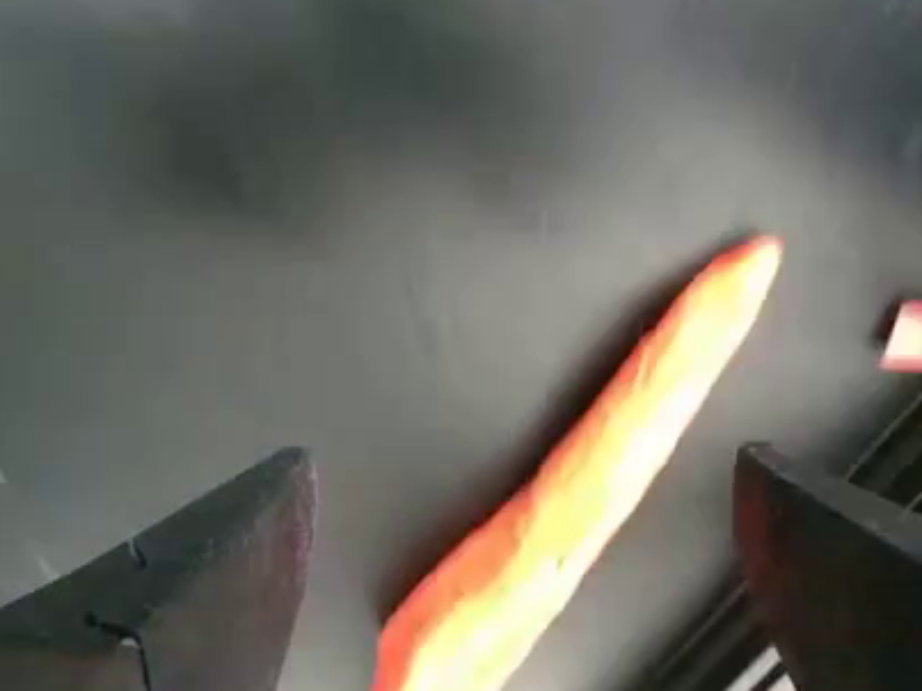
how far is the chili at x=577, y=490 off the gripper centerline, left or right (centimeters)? 1.5 cm right, approximately.
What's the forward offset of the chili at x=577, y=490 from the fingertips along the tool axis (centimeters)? Looks like 5.6 cm.
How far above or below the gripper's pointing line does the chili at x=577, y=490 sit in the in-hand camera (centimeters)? Moving 3.4 cm down aligns it.
